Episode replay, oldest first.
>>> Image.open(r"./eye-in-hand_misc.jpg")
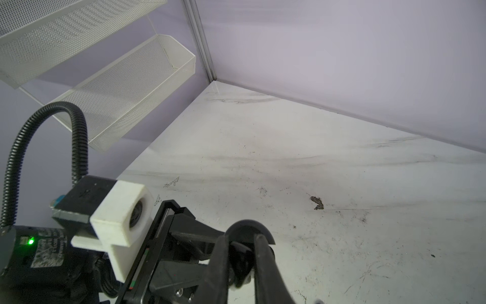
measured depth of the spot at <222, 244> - 85 millimeters
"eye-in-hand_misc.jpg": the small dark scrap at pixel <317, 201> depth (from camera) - 380 millimeters
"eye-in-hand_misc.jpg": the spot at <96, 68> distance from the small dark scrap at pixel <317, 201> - 607 millimeters
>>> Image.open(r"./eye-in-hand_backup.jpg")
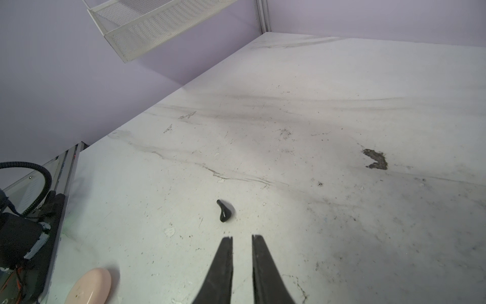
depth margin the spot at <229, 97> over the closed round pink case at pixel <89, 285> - 213 millimeters
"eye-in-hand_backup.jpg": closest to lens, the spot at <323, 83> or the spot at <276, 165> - the spot at <276, 165>
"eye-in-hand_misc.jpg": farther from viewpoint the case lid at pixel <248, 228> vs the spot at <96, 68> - the spot at <96, 68>
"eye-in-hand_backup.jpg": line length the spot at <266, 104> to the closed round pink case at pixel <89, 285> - 360 millimeters
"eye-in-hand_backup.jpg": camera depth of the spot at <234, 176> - 258 millimeters
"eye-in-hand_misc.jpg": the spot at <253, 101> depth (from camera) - 607 millimeters
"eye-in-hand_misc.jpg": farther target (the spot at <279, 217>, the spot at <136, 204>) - the spot at <279, 217>
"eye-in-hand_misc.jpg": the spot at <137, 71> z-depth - 483 millimeters
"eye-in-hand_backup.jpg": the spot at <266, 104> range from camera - 348 millimeters
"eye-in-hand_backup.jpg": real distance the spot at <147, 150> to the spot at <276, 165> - 294 millimeters
